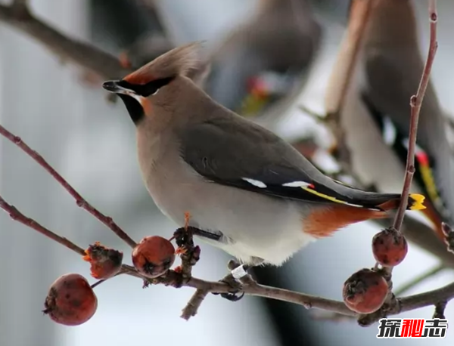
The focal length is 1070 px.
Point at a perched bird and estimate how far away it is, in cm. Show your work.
Location: (232, 169)
Edges: (103, 85), (332, 233)
Span in the image = √((332 - 103)² + (233 - 85)²) = 273 px
True span ≈ 14.7 cm
Depth = focal length · true span / span in the image = 1070 · 14.7 / 273 = 57.6 cm
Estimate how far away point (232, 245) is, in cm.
58.2
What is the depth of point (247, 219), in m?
0.569
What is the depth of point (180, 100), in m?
0.595
